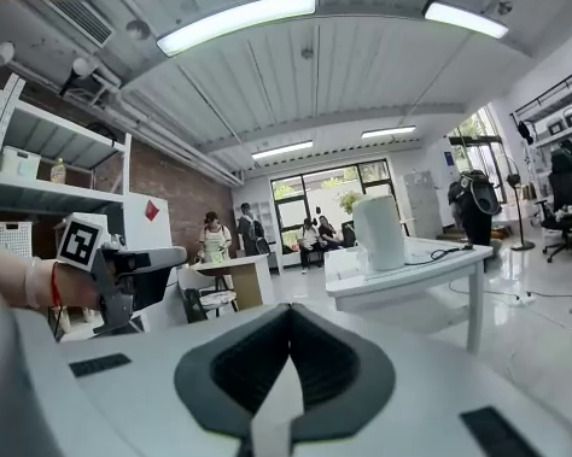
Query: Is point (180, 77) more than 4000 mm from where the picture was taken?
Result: No.
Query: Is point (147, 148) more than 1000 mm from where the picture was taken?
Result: Yes.
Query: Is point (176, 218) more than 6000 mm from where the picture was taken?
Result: No.
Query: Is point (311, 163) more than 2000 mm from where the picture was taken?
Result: Yes.
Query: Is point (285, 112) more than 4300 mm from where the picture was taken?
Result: No.
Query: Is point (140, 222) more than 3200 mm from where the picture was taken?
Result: No.
